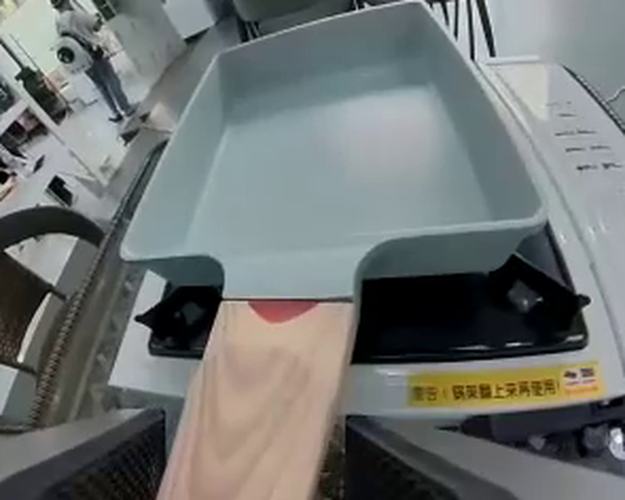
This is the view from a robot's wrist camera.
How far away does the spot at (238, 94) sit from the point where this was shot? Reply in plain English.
Close to 24.8 cm.
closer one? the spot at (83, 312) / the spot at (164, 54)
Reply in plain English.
The spot at (83, 312) is nearer.
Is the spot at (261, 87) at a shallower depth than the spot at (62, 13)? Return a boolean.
True
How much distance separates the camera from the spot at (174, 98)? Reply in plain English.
It's roughly 242.3 cm from the lens.
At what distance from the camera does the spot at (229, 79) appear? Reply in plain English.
Roughly 24.0 cm from the viewpoint.
